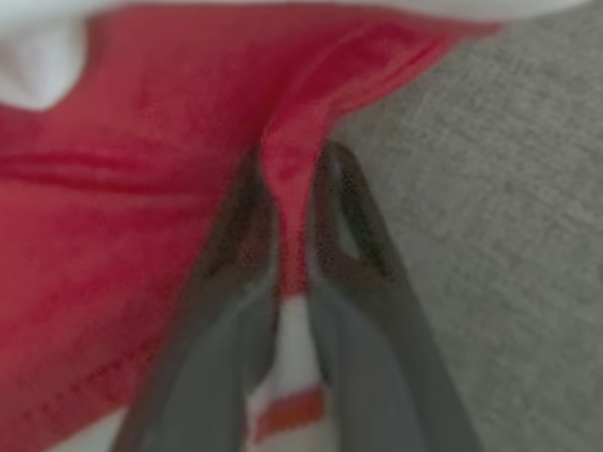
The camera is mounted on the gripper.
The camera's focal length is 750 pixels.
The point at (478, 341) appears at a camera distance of 0.08 meters.
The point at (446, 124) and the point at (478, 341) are 0.02 meters apart.
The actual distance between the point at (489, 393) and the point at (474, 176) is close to 0.02 meters.
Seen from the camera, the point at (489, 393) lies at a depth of 0.08 meters.
